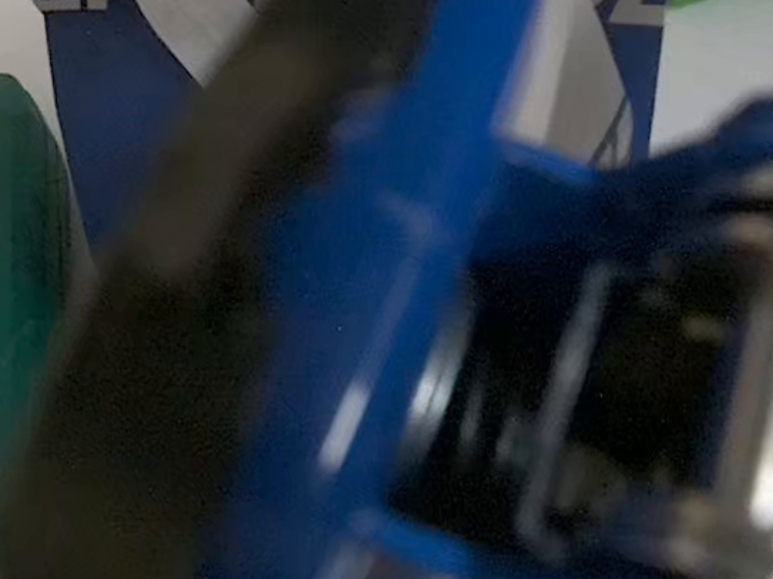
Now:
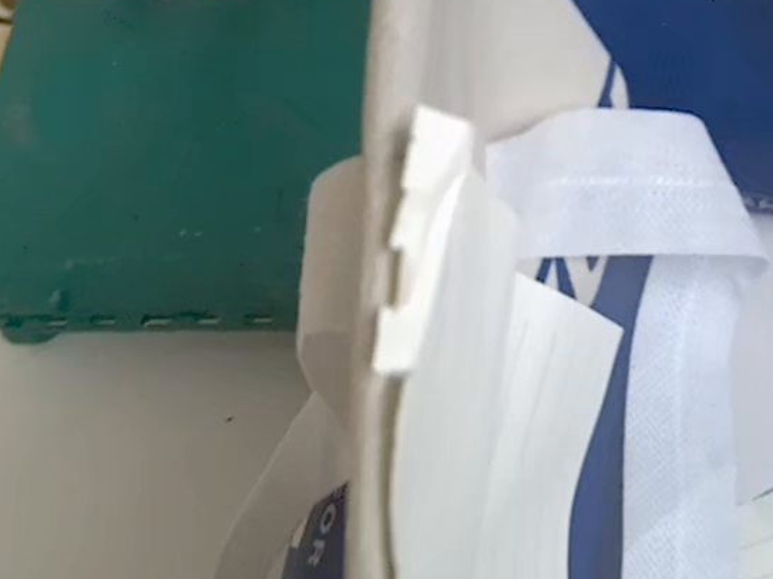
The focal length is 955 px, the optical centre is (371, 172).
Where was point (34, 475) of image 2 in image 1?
out of view
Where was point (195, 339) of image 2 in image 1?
out of view
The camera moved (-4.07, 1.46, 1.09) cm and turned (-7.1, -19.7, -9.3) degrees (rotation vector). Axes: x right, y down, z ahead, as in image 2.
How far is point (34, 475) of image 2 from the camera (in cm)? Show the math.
In image 1: out of view, so can't triangulate
Depth by eye ≈ 41.3 cm
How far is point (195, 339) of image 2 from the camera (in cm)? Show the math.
In image 1: out of view, so can't triangulate
Depth by eye ≈ 42.1 cm
